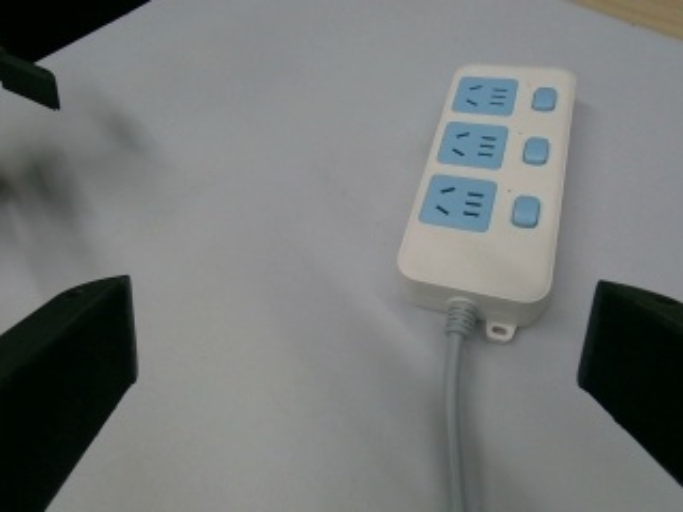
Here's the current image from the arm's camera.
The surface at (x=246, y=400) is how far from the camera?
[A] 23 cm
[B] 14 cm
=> A
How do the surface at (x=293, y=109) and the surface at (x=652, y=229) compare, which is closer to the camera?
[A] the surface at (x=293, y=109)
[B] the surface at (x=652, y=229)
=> B
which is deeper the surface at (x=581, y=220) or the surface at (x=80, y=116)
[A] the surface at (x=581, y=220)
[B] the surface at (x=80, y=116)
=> B
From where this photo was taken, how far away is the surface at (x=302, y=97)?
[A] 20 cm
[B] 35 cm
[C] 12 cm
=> B
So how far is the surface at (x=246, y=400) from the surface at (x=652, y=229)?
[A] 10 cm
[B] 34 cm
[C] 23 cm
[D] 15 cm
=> C
